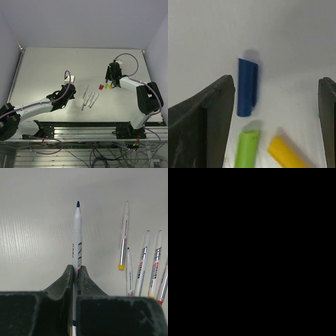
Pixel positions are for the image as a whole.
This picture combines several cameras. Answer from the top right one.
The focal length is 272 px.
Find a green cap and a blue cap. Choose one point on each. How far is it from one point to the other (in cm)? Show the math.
Green cap: at (245, 159), depth ≈ 19.5 cm
Blue cap: at (247, 85), depth ≈ 19.5 cm
Difference in the image plane ≈ 5.4 cm
Depth difference = 19.5 - 19.5 = 0.0 cm
Total distance = √(difference in the image plane² + depth difference²) = √(5.4² + 0.0²) = 5.4 cm
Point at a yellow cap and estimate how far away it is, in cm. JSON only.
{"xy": [291, 160], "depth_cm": 19.2}
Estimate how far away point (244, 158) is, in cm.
19.5
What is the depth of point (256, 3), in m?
0.202
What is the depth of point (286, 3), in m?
0.200
